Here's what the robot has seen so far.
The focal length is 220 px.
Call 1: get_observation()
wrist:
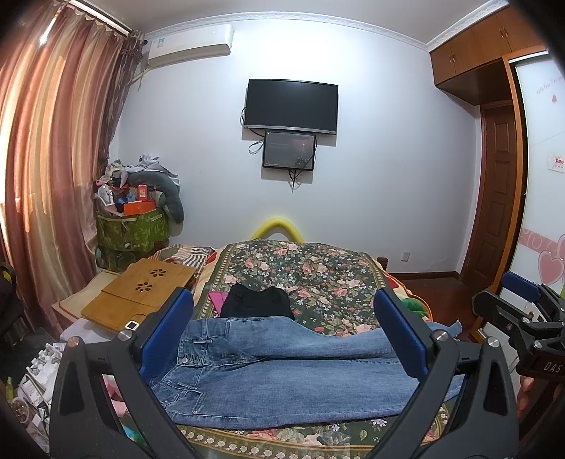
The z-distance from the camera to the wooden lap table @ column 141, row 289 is 72.7cm.
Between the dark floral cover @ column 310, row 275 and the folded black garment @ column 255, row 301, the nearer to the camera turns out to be the folded black garment.
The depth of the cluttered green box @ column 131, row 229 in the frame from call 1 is 136.0cm.
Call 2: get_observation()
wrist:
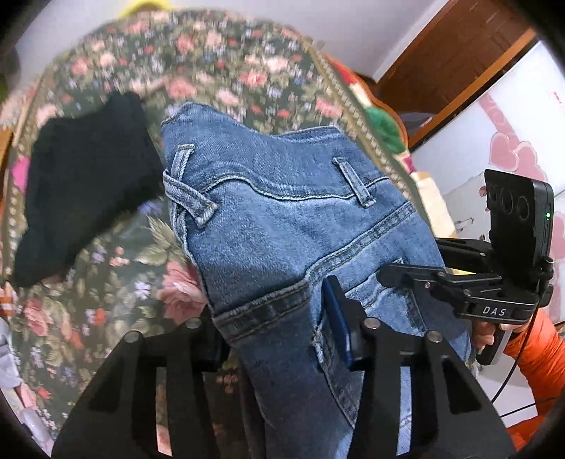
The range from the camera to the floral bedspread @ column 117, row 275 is 13.8cm.
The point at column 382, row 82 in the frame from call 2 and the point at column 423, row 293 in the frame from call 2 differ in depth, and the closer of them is the point at column 423, row 293 in the frame from call 2.
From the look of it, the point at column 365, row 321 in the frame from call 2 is 7.2cm from the camera.
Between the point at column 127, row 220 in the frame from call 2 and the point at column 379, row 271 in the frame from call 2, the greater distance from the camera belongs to the point at column 127, row 220 in the frame from call 2.
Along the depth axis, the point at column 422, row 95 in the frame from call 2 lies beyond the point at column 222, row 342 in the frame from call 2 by 135.0cm.
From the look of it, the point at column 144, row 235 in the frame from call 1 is 140.7cm from the camera.
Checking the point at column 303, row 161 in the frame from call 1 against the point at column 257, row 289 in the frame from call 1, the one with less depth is the point at column 257, row 289 in the frame from call 1.
